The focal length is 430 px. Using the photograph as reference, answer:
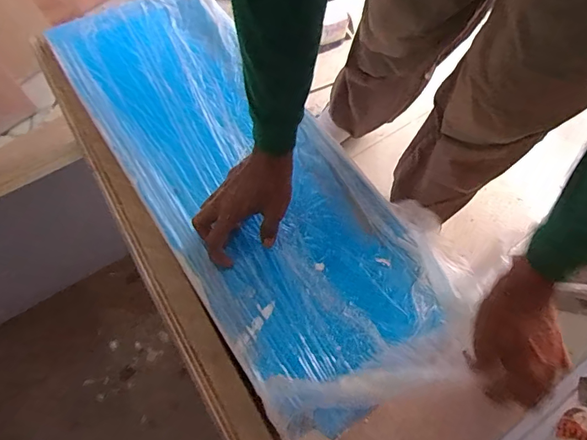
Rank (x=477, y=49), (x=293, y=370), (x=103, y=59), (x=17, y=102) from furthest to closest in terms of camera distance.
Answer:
(x=17, y=102)
(x=103, y=59)
(x=477, y=49)
(x=293, y=370)

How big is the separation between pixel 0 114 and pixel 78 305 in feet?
2.021

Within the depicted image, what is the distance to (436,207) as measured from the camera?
2.919ft

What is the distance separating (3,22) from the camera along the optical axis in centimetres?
116.3

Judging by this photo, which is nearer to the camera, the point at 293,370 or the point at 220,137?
the point at 293,370

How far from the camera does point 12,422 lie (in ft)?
3.072

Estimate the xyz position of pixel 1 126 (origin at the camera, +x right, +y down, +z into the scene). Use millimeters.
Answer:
(-815, -264, 1204)

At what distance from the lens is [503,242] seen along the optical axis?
3.316ft

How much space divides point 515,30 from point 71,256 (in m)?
0.983

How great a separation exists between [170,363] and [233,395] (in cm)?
43.4

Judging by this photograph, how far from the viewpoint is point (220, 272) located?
1.941 ft

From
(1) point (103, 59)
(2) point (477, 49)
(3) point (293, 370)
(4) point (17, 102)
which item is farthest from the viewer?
(4) point (17, 102)

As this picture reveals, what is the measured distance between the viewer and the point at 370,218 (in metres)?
0.633

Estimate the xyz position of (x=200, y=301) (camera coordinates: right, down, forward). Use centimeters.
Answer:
(-12.4, 10.9, 58.8)

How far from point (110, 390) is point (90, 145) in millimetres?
553

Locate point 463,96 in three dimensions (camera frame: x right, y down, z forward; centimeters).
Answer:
(26.9, -19.6, 65.7)

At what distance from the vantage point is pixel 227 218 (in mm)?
556

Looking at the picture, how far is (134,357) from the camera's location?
0.969 metres

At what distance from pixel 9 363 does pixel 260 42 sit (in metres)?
0.957

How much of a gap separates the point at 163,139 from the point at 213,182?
0.376ft

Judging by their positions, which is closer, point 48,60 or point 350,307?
point 350,307

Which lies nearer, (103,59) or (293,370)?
(293,370)

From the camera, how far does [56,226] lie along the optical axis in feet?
3.157
